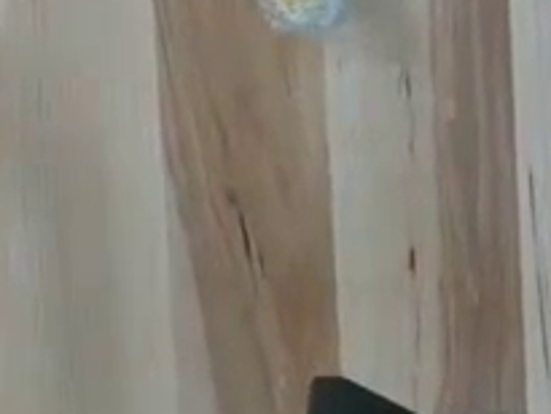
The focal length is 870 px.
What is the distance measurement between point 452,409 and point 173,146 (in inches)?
3.96

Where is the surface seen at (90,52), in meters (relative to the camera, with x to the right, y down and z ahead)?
(-0.053, -0.044, 0.247)

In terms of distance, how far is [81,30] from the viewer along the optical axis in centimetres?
24.7

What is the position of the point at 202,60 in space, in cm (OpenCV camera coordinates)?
(-2.1, -4.0, 24.4)

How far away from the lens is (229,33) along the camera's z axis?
0.799 ft

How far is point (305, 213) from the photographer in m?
0.241

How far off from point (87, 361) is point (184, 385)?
0.095ft

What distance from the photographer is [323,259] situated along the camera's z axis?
0.240 metres

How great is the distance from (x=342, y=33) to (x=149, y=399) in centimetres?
11.1

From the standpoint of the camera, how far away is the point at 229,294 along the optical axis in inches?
9.52

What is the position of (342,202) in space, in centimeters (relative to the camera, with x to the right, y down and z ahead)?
(1.6, -0.1, 24.0)

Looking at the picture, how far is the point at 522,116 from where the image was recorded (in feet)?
0.776

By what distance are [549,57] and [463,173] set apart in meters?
0.033

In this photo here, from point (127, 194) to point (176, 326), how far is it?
4.0 cm

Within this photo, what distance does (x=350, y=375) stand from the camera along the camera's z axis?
238 millimetres

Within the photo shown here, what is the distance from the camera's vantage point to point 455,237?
0.778ft

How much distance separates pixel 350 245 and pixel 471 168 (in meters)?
0.035

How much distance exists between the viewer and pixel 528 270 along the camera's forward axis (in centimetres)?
23.5
